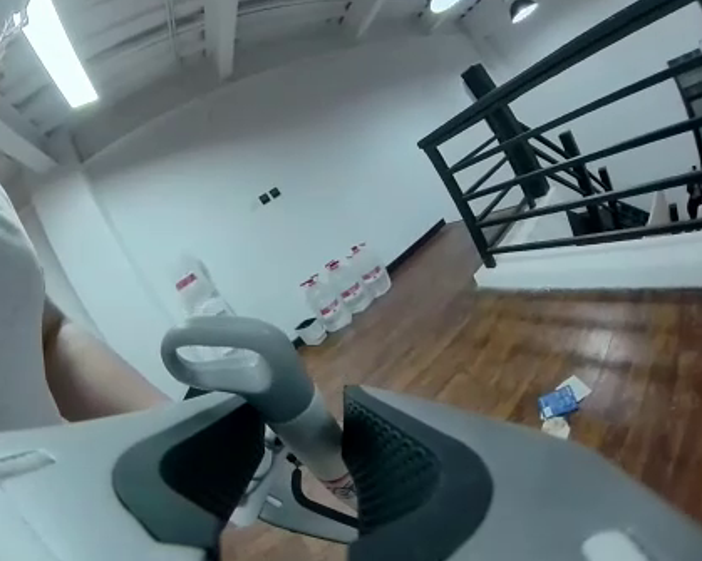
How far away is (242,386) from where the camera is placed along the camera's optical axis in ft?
0.28

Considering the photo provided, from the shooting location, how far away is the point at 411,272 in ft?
8.27

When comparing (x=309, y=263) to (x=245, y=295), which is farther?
(x=309, y=263)

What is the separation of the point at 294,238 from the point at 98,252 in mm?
1663

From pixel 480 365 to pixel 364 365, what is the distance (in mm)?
693

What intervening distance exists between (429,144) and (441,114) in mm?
2607

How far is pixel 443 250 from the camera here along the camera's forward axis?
255.3 cm

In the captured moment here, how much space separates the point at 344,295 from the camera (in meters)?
2.28

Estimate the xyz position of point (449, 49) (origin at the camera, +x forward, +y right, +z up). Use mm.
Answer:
(3448, 1946, 4035)

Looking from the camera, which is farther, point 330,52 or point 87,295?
point 330,52

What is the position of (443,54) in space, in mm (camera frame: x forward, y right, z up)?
(3339, 1728, 3760)

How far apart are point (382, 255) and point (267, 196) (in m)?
1.35

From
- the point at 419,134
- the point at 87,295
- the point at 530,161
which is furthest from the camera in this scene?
the point at 419,134

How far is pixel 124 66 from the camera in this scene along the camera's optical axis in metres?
1.12

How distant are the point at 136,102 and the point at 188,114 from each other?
0.51m

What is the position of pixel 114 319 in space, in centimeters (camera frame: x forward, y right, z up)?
(139.4, -174.4, -32.5)

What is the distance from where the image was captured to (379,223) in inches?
106.55

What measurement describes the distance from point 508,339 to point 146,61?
3.22 m

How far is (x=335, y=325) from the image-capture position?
7.261ft

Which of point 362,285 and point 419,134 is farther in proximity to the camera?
point 419,134

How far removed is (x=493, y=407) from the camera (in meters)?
0.88

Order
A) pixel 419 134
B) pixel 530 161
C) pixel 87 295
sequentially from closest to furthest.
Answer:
pixel 87 295
pixel 530 161
pixel 419 134

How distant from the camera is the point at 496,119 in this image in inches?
66.34
